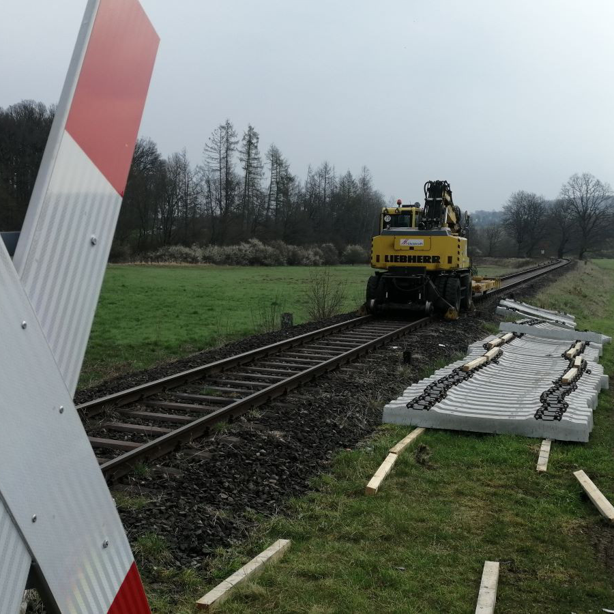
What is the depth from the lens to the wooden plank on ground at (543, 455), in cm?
704.7
